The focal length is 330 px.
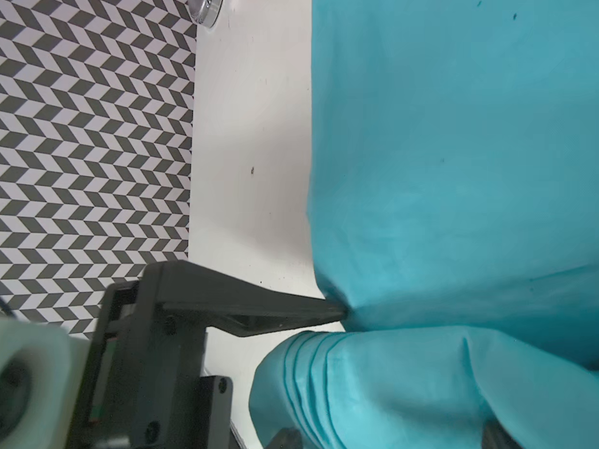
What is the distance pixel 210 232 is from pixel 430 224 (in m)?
0.45

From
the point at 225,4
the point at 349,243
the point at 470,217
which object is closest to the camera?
the point at 470,217

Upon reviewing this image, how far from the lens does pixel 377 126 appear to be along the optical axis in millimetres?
153

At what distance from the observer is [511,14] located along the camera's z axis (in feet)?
0.34

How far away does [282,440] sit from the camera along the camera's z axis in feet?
0.27

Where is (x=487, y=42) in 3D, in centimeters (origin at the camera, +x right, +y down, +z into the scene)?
(6.9, -6.2, 11.2)

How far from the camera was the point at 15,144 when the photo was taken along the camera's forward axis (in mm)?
584

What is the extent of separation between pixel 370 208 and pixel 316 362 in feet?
0.23

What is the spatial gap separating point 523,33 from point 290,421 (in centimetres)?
17.7

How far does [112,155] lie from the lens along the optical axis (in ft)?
2.09

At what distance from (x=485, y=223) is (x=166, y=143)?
0.65 metres

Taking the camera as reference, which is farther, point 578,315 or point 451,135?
point 451,135

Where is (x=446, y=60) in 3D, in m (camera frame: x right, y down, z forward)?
(0.060, -0.062, 0.126)

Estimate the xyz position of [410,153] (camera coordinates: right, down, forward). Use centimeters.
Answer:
(4.9, -2.9, 13.6)

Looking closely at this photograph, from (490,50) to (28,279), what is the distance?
729 mm

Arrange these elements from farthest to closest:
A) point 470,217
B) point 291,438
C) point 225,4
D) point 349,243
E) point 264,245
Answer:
point 225,4
point 264,245
point 349,243
point 470,217
point 291,438

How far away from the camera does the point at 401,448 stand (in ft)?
0.36

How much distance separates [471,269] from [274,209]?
25.4cm

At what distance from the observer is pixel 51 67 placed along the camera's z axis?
0.59 metres

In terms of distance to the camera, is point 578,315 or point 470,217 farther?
point 470,217

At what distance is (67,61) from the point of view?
1.945 ft

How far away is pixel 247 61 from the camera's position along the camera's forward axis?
0.42 metres

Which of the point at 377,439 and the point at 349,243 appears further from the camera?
the point at 349,243
